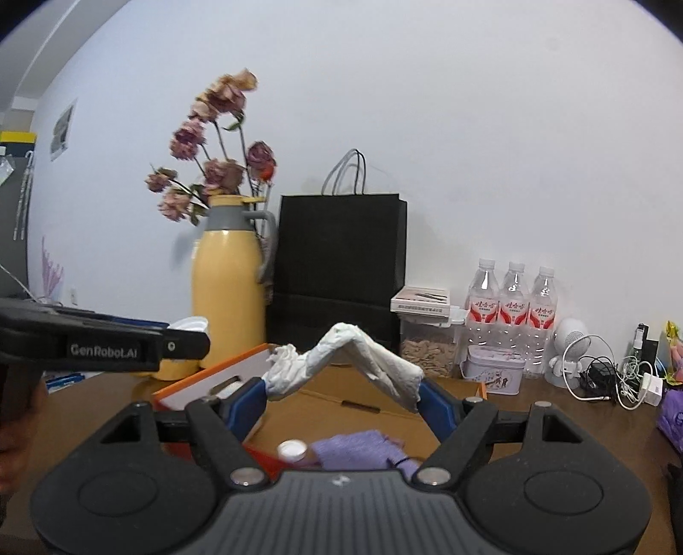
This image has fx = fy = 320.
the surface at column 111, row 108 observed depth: 92.6 centimetres
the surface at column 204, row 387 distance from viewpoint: 36.0 centimetres
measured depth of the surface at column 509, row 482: 4.9 centimetres
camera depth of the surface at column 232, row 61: 70.2 centimetres
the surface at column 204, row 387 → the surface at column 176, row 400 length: 4.8 centimetres
